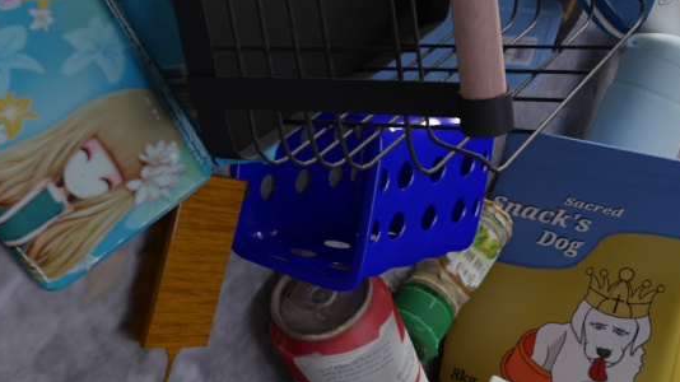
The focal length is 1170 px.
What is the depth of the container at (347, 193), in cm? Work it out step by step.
Edges: (231, 173), (490, 173)
True span: about 13.1 cm
Apparent span = 490 - 231 = 259 px
Distance from the camera = focal length * true span / apparent span = 1170 * 13.1 / 259 = 59.2 cm
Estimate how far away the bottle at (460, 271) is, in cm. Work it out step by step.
Edges: (500, 205), (413, 346)
True span: about 10.3 cm
Apparent span = sqrt((500 - 413)^2 + (346 - 205)^2) = 166 px
Distance from the camera = focal length * true span / apparent span = 1170 * 10.3 / 166 = 72.6 cm
